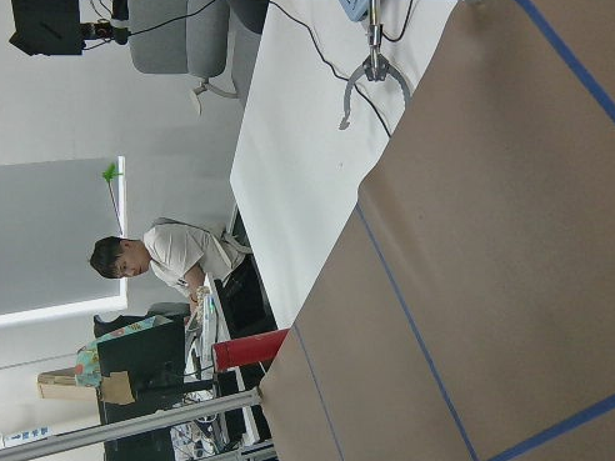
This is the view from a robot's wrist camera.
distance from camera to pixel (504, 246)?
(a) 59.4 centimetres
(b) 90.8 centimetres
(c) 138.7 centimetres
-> a
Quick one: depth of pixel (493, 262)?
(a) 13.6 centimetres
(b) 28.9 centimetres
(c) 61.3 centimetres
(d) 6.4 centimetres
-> c
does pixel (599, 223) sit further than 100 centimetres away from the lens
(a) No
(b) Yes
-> a
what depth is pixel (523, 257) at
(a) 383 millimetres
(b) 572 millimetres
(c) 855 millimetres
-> b
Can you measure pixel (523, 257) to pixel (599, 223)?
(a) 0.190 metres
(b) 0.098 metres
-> b
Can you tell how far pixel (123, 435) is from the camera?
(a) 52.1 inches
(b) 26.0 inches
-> a
